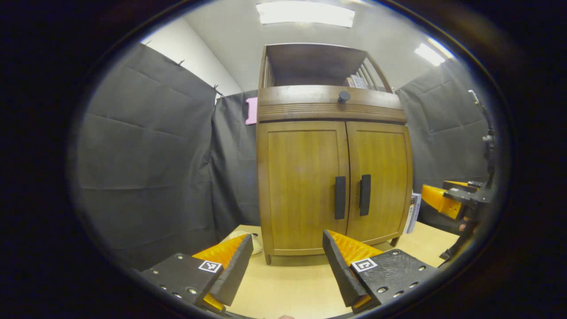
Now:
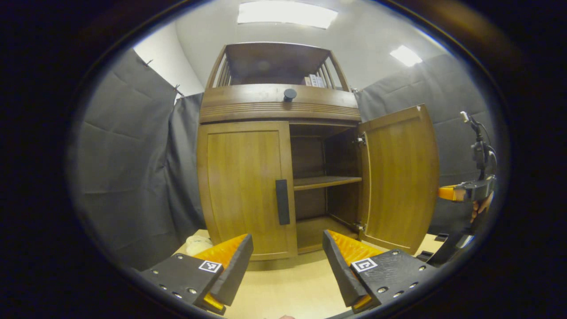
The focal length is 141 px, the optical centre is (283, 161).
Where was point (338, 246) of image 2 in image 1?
on the gripper
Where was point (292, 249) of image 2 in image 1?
hidden
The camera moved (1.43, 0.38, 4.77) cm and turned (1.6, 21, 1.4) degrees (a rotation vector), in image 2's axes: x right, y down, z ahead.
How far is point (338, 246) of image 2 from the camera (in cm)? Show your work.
Match in image 1: it moves with the camera, so can't triangulate
Estimated depth ≈ 11.8 cm
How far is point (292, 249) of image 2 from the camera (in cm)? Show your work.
Match in image 1: hidden, so can't triangulate
Estimated depth ≈ 42.2 cm
